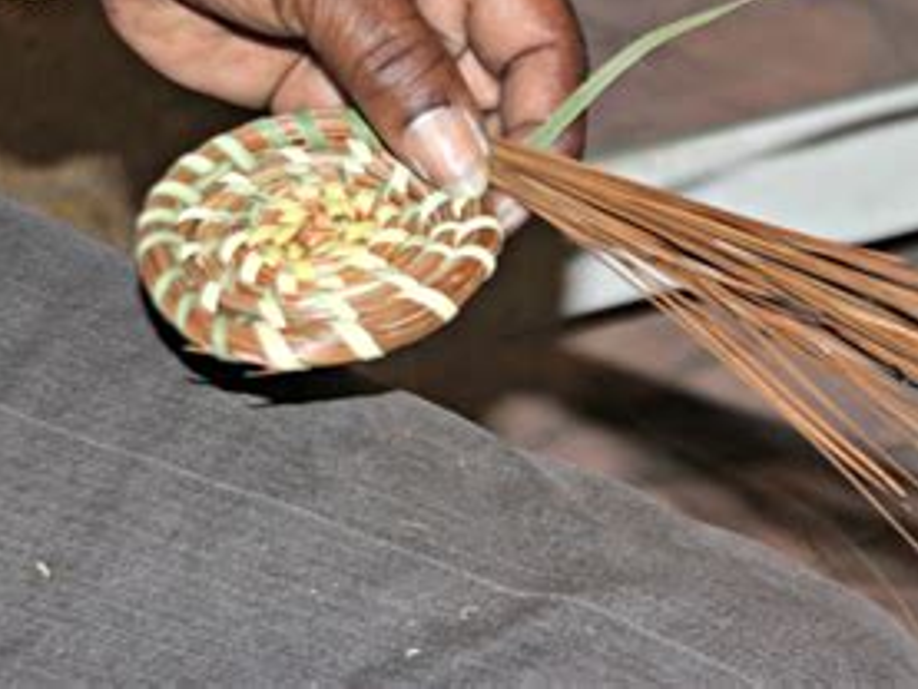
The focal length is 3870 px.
From where the picture was taken, the coiled basket at (306, 246) is about 98cm away.
From where the picture was taken, point (223, 382) is about 105cm away.
From where the picture was taken, point (246, 266) is about 96cm away.
